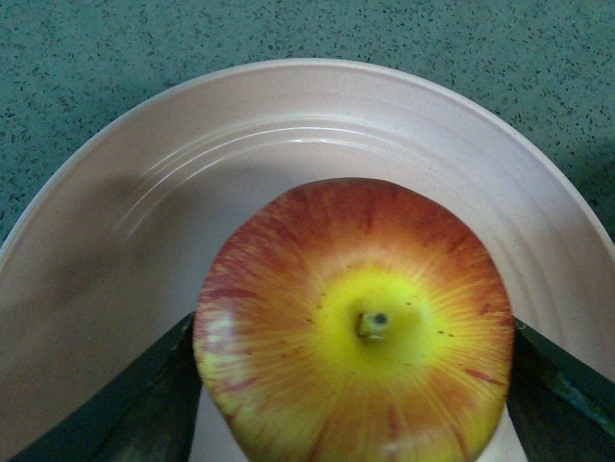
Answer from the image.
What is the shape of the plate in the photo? The plate is round.
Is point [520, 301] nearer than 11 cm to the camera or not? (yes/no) no
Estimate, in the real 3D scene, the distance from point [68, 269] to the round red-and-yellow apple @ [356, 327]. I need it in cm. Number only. 9.8
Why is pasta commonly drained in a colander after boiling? A colander lets the hot water run out through its holes while retaining the pasta.
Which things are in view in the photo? The photo shows an apple, a pale plate, a speckled green surface and two dark gripper fingers.
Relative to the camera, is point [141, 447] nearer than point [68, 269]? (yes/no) yes
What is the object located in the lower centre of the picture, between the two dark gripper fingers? A red and yellow apple.
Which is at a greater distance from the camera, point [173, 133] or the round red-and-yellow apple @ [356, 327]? point [173, 133]
